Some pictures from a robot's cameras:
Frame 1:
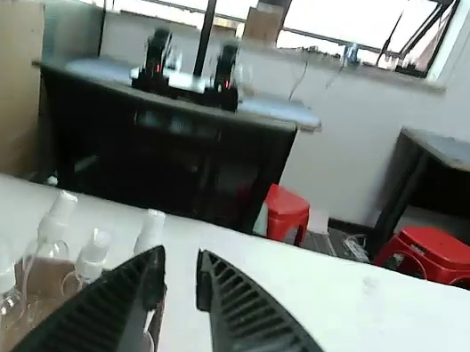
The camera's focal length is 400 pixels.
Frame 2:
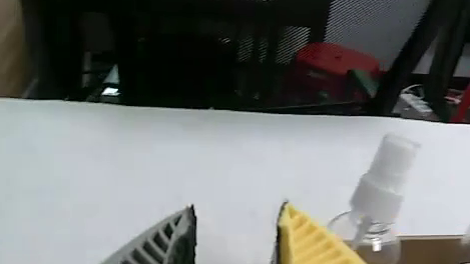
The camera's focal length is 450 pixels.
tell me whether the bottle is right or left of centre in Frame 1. Left
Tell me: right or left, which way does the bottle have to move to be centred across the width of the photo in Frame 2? Left
